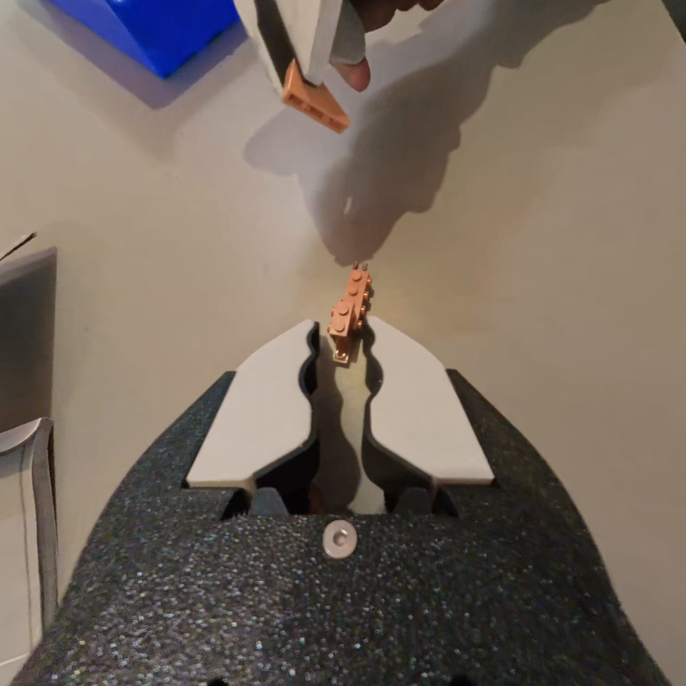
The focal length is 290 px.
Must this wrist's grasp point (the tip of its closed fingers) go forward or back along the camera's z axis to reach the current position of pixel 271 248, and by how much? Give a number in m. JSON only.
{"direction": "forward", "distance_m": 0.031}

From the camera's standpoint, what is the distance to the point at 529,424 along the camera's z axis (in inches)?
5.14

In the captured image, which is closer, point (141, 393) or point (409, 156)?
point (141, 393)

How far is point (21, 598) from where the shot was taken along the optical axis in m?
0.132

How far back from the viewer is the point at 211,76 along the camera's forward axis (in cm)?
22.7

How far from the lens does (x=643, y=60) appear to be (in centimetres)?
17.7

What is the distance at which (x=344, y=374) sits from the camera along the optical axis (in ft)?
0.486

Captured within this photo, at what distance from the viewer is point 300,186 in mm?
185

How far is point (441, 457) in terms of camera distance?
0.221 ft

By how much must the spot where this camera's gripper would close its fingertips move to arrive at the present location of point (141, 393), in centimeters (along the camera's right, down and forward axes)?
(-11.1, 3.7, 1.5)

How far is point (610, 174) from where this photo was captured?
0.523 ft

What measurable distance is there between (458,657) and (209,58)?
1.171ft

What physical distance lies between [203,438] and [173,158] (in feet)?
0.738

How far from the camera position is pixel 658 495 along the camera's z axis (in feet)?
0.385

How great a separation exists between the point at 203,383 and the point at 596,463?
0.622ft

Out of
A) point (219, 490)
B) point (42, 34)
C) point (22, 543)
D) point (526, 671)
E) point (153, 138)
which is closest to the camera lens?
point (526, 671)

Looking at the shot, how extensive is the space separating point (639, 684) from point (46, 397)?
246 mm

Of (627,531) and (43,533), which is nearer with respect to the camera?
(627,531)

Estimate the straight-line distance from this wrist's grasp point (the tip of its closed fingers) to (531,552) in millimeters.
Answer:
110

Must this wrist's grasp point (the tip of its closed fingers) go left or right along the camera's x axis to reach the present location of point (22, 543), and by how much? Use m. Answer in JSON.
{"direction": "left", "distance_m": 0.152}

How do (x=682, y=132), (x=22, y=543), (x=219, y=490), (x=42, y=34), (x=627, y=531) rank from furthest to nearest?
(x=42, y=34)
(x=682, y=132)
(x=22, y=543)
(x=627, y=531)
(x=219, y=490)

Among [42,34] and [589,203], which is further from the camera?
[42,34]

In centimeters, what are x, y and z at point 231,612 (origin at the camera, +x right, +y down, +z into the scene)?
(-1.6, 3.9, 4.2)

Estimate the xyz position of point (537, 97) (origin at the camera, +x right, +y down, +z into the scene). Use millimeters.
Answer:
(122, -154, 180)

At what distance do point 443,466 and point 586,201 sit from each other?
0.178 m

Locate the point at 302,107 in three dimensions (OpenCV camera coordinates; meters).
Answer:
(-0.014, -0.083, 0.102)
